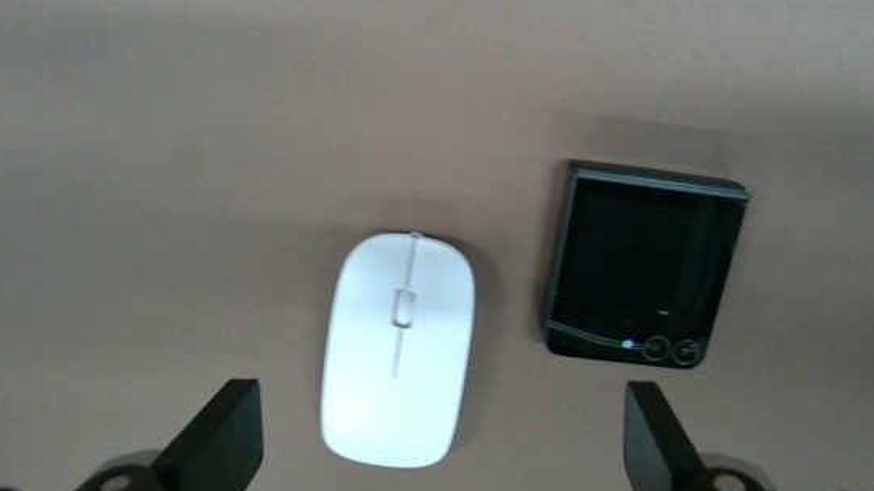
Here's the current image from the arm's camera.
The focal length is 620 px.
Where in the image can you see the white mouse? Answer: (399, 348)
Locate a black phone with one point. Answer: (643, 263)
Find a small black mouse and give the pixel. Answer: I can't find the small black mouse in this picture.
